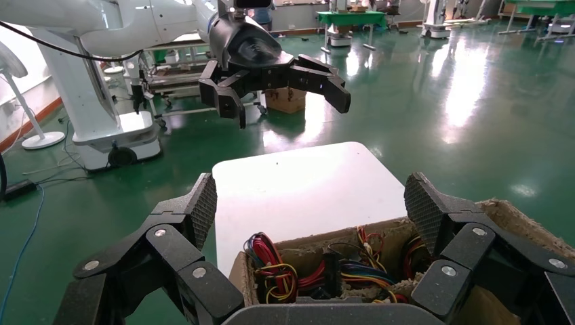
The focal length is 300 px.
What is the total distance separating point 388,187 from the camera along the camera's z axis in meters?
0.93

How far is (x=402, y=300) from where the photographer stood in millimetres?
355

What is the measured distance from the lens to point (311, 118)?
3111 millimetres

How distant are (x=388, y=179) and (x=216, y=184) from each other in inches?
22.08

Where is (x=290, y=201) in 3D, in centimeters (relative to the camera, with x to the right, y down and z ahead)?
(0.3, 10.7, 88.6)

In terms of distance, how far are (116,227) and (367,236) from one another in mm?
1838

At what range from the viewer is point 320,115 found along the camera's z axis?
317.7 cm

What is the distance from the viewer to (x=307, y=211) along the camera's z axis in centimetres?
85.0

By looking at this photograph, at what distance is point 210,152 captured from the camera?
8.380 feet

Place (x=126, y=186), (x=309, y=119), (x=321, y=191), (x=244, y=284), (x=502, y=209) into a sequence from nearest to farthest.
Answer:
(x=244, y=284), (x=502, y=209), (x=321, y=191), (x=126, y=186), (x=309, y=119)

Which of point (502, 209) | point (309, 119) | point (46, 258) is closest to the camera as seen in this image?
point (502, 209)

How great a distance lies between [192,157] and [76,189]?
33.51 inches

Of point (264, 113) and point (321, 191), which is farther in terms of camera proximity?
point (264, 113)

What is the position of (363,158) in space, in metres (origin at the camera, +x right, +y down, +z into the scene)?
(0.268, -0.025, 1.067)

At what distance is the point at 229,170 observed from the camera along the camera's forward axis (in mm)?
1031

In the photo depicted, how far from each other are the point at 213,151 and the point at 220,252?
1926 mm

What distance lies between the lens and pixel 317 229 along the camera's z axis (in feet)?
2.59

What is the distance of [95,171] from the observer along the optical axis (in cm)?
231.7

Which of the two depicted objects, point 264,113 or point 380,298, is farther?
point 264,113

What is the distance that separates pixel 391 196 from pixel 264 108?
2428mm

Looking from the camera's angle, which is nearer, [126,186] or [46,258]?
[46,258]

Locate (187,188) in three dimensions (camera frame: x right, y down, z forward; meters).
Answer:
(-0.738, 0.165, 2.136)

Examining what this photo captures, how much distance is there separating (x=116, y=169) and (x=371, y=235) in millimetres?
2441
